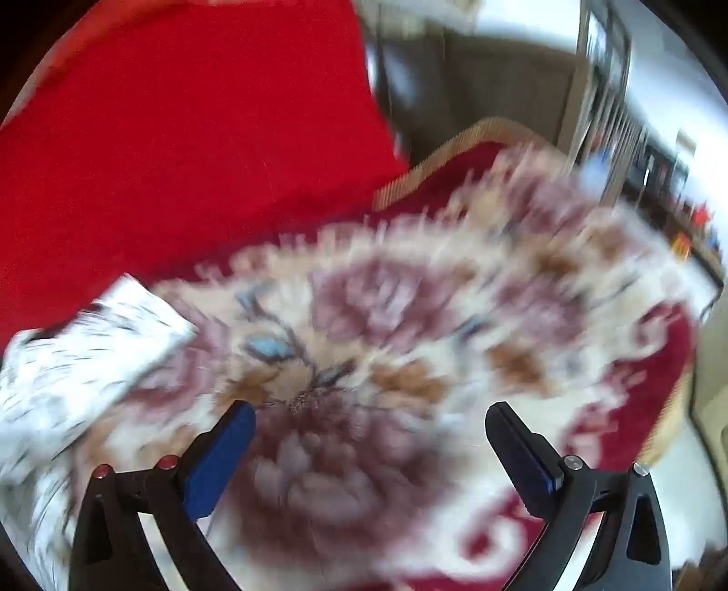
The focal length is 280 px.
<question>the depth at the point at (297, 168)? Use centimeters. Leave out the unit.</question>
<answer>40.8</answer>
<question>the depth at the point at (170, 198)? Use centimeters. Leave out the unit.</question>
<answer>33.1</answer>
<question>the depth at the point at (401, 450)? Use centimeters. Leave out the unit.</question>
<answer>14.8</answer>
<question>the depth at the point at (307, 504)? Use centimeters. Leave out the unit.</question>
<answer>12.2</answer>
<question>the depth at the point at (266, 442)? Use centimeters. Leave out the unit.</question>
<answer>14.8</answer>
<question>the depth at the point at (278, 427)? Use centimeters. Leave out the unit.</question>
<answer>15.7</answer>
